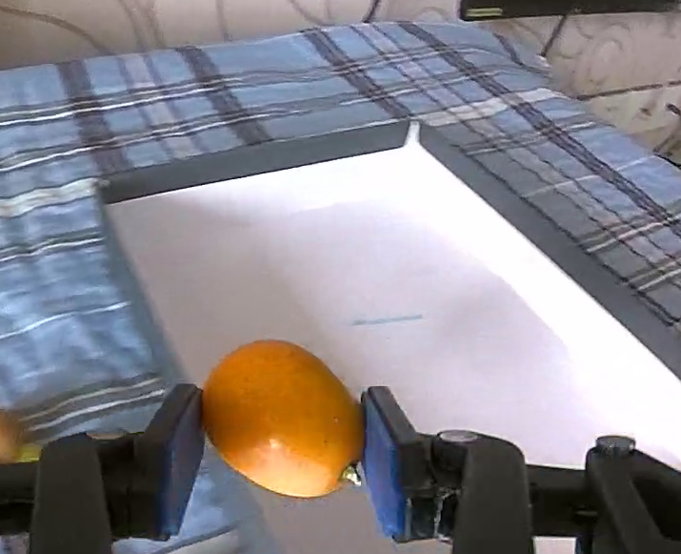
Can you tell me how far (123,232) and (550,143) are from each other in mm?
287

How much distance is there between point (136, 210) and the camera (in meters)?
0.31

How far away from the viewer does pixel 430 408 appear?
10.66 inches

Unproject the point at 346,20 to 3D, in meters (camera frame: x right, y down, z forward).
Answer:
(0.008, -0.258, 0.688)

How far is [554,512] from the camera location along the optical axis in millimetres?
94

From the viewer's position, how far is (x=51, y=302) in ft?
0.96

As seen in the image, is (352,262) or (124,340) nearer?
(124,340)

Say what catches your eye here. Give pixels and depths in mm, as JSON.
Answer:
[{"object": "white tray", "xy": [486, 326], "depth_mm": 308}, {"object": "oval orange fruit", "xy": [283, 442], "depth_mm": 131}]

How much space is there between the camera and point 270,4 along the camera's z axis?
63.3cm

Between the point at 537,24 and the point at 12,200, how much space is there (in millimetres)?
688

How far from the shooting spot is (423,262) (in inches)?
13.25

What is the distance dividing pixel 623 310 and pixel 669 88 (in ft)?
3.17

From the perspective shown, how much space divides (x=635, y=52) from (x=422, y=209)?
0.79m

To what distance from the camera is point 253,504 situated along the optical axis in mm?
184

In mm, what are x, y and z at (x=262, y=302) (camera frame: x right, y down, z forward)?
(-33, 11, 304)

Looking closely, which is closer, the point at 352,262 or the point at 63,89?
the point at 352,262

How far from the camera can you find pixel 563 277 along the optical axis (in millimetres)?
299
